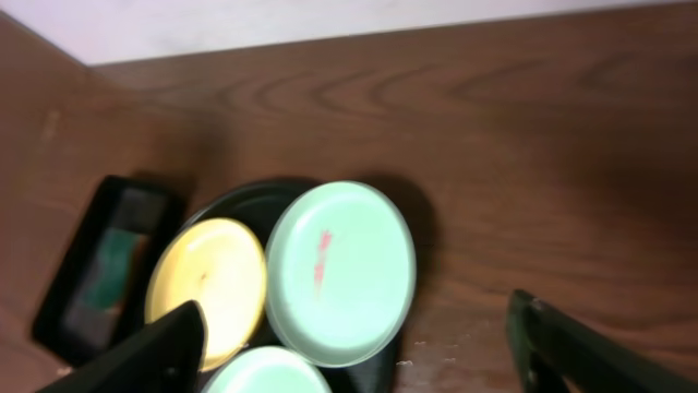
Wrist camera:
Find the depth of pixel (175, 60). Use cm.
=> roughly 70.2 cm
Can you tell how far pixel (552, 179) is from the camera, in cm?
=> roughly 34.4 cm
Estimate depth: pixel (309, 62). Use cm.
=> roughly 54.1 cm
Compute the depth difference, pixel (115, 237) minus pixel (412, 369). Use cm.
=> roughly 20.3 cm
